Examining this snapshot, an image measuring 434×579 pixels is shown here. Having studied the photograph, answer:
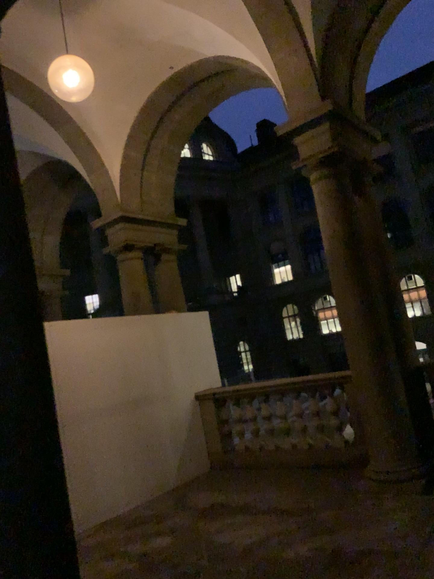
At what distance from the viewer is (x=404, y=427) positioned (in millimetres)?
4234

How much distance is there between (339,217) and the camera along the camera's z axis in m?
4.59

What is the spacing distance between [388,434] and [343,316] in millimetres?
1098

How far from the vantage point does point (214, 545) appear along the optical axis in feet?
12.1

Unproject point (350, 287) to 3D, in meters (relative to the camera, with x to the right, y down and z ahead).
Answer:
(1.24, 0.04, 4.47)

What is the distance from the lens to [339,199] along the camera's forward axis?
4.61m

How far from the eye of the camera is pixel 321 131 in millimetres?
4621

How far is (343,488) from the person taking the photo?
14.2 feet

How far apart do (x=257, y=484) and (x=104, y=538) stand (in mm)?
1601

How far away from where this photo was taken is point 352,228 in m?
4.59

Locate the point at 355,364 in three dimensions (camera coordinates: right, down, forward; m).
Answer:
(1.27, 0.74, 4.41)

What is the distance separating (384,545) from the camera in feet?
10.5

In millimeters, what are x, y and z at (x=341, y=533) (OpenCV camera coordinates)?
(897, 1792, 3463)

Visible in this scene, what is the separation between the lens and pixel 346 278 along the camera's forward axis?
4492 millimetres
